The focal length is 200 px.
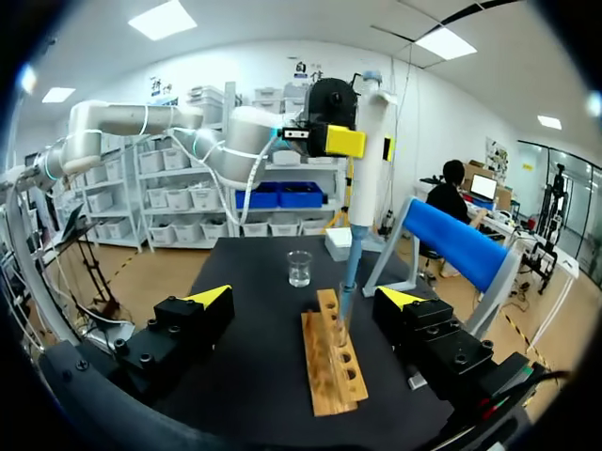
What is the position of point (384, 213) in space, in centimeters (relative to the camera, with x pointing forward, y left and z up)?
(267.7, -112.6, 8.6)

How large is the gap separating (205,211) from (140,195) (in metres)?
0.938

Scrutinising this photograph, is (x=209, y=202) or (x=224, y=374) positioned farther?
(x=209, y=202)

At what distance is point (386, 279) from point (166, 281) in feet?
6.297

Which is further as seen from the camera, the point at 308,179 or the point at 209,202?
the point at 308,179

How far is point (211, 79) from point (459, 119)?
3.843 m

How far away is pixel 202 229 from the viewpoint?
2.127 meters

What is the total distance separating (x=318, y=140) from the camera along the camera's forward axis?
0.225 meters

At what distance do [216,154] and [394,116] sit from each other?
8.641 feet

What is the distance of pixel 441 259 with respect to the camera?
75.40 inches

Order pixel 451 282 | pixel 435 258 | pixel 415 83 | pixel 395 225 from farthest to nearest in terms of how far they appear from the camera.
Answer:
1. pixel 415 83
2. pixel 451 282
3. pixel 435 258
4. pixel 395 225

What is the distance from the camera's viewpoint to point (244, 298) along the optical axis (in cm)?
46.8

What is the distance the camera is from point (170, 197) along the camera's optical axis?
1.725 meters

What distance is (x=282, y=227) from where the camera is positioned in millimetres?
2032

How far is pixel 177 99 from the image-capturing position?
1813mm

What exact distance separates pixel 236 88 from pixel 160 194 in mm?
1524

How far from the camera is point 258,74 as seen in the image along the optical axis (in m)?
1.881

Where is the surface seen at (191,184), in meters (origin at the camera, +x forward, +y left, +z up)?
(1.822, 1.195, 0.370)

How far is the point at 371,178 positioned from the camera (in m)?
0.161

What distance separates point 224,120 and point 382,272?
1.803 metres

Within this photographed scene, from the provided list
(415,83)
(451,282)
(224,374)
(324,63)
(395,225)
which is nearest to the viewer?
(224,374)

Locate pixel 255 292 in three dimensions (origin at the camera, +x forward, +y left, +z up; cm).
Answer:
(49.2, 13.2, -19.4)
